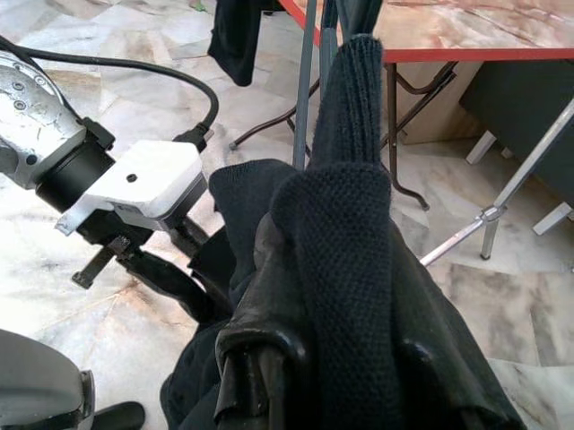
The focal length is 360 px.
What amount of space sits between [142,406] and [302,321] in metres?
0.887

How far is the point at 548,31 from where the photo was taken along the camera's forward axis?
2.230 feet

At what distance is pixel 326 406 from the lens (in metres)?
0.056

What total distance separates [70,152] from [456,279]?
46.65 inches

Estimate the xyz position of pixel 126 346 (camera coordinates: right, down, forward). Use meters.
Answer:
(-0.384, 0.324, 0.855)

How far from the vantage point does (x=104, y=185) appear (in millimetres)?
206

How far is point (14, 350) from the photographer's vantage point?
324mm

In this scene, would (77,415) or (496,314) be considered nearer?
(77,415)

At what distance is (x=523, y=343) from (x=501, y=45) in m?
0.887

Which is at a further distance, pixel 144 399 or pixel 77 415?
pixel 144 399

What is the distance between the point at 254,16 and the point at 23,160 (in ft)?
2.001

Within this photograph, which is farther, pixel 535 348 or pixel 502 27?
pixel 535 348

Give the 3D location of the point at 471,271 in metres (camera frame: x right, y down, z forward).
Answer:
(0.612, 0.204, 1.197)

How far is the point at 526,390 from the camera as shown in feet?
3.200

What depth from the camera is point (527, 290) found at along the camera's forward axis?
1.195 meters

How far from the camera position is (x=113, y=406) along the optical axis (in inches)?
29.90

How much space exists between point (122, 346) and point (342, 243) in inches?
37.32

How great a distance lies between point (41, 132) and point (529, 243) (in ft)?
5.117

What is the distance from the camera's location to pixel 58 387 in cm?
38.2

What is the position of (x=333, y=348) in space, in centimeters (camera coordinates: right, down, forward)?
(0.7, 2.1, 5.5)

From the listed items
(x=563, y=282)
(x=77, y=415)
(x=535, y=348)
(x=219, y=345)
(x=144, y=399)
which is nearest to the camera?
(x=219, y=345)

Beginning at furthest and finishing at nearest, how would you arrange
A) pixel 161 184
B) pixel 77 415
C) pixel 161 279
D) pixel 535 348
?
pixel 535 348 → pixel 77 415 → pixel 161 279 → pixel 161 184

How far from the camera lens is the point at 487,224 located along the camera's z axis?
0.989m
